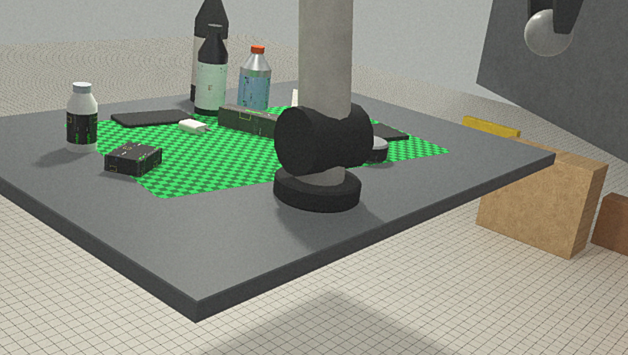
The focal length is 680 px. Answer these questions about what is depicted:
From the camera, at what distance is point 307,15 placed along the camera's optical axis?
39.61 inches

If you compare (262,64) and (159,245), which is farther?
(262,64)

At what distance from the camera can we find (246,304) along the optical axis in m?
2.238

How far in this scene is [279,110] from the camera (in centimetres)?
159.8

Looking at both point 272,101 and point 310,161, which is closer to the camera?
point 310,161

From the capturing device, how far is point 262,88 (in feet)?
4.913

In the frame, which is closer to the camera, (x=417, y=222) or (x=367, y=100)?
(x=417, y=222)

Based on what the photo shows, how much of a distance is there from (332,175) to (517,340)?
143.6 cm

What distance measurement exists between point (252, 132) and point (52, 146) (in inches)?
15.37

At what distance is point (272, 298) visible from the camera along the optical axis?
2290mm

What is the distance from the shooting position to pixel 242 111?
139.2 centimetres

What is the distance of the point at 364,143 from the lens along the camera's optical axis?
3.481ft

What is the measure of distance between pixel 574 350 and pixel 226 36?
1524mm

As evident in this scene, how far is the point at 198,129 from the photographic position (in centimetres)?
133.8

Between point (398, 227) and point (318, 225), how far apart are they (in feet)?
0.475

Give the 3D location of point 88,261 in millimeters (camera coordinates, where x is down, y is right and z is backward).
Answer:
(292, -785, -2377)

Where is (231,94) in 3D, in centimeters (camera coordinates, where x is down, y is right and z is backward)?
(-20.4, -20.3, -168.3)
